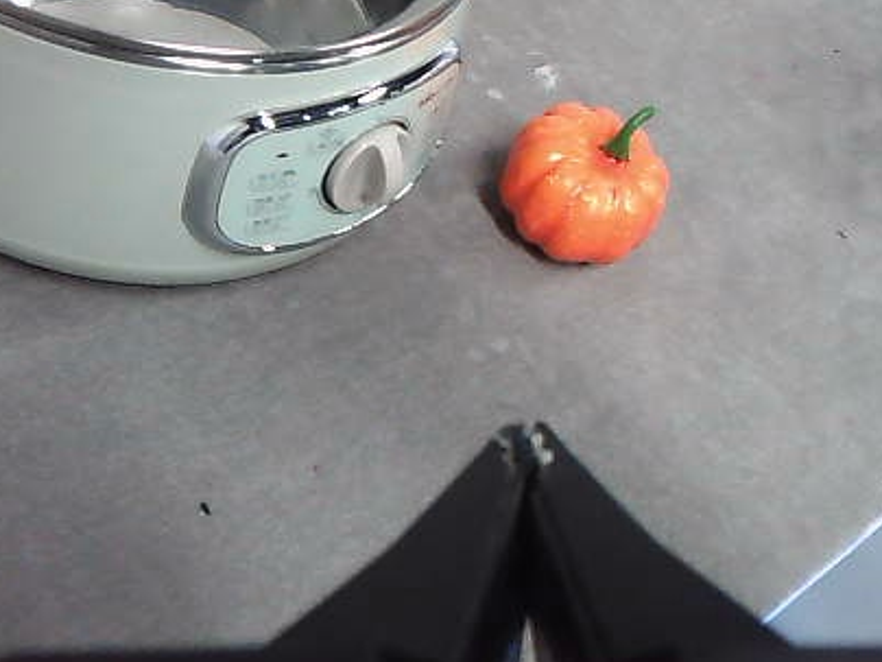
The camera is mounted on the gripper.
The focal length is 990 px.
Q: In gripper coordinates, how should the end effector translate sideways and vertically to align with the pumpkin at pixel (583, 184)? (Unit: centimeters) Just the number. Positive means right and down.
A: (2.8, 6.1)
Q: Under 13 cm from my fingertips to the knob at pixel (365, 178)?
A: Nope.
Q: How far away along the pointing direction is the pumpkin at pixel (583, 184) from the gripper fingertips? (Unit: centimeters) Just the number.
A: 33.7
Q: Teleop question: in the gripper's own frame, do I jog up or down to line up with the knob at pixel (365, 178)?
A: down
